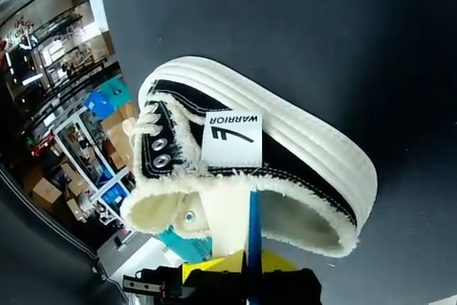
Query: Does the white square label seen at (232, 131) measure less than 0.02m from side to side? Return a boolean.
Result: false
